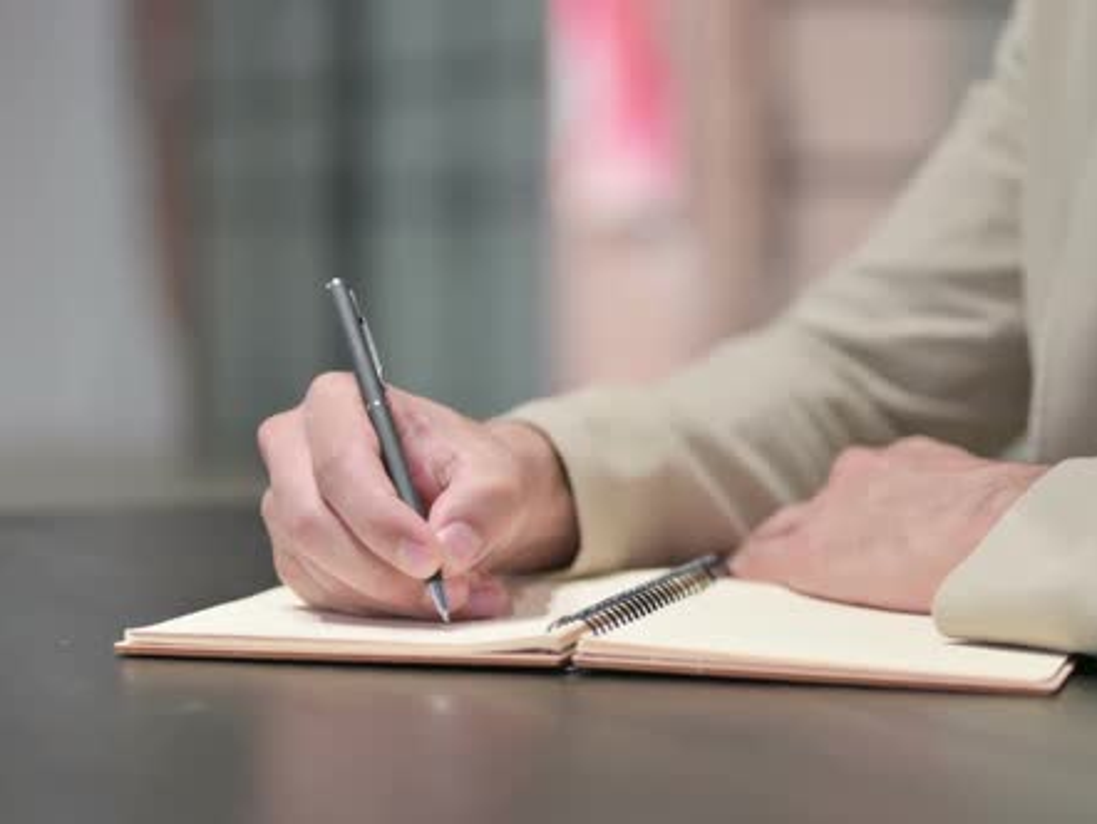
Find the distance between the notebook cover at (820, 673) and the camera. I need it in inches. It's 34.1 inches away.
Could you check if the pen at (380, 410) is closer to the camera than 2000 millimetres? yep
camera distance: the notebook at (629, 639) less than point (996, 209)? yep
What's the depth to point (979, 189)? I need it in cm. I'd estimate 130.4 centimetres.
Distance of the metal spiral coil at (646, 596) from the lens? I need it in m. It's about 0.982 metres away.
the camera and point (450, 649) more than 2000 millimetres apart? nope
